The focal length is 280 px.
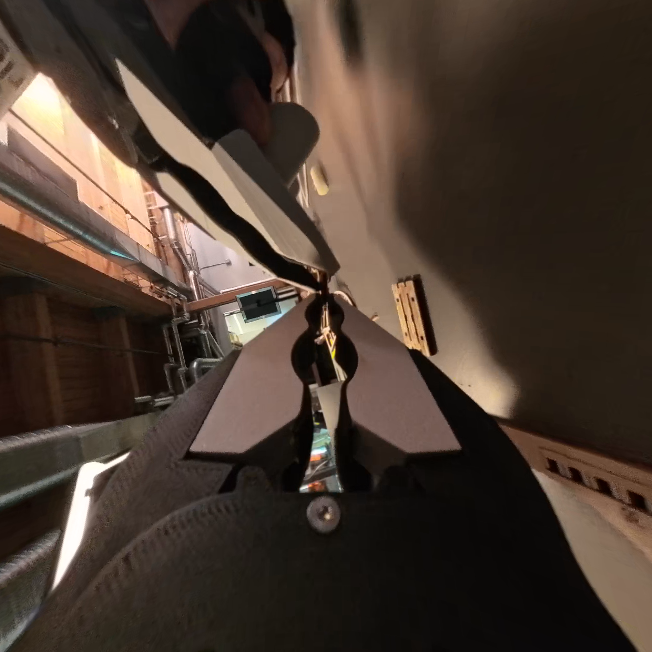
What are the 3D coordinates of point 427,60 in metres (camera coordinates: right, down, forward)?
(0.028, -0.074, 0.077)

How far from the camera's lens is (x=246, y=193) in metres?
0.106

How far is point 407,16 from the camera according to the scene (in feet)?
0.264

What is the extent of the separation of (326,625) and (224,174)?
0.403ft

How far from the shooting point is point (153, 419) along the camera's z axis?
3.591 meters

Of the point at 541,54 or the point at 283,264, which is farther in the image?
the point at 283,264

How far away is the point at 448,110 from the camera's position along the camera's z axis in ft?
0.244

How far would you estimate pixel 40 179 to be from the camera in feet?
8.150

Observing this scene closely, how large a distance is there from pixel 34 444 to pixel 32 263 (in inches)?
65.77

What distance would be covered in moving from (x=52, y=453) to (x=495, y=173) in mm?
3203

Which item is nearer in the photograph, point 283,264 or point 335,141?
point 283,264

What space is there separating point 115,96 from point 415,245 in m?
0.132

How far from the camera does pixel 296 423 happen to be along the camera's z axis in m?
0.071

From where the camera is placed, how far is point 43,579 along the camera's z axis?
1.806m

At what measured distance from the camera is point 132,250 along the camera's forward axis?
378.1 cm

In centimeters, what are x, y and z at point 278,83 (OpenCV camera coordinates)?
(-2.5, -12.7, 14.5)

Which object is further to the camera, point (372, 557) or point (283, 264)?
point (283, 264)

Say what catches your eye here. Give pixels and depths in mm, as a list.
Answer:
- slotted wooden block (413, 316): 127 mm
